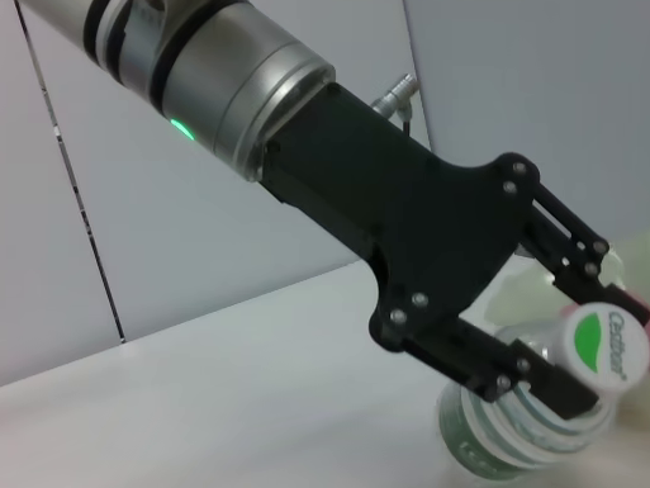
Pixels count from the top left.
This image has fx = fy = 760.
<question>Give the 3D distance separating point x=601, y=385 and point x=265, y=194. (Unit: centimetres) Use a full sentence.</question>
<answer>As the crow flies, point x=601, y=385 to point x=265, y=194 is 60.9 centimetres.</answer>
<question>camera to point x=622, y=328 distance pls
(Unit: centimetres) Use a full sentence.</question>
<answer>The camera sees point x=622, y=328 at a depth of 30.5 centimetres.</answer>
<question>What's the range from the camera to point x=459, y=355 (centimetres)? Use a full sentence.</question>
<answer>The z-distance from the camera to point x=459, y=355 is 28.8 centimetres.</answer>
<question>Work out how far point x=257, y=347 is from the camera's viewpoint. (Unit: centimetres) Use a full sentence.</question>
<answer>From the lens, point x=257, y=347 is about 71.1 centimetres away.</answer>
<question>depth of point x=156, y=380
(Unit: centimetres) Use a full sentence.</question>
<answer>Point x=156, y=380 sits 68.9 centimetres from the camera.</answer>
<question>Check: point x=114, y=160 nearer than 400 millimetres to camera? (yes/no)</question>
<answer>no</answer>
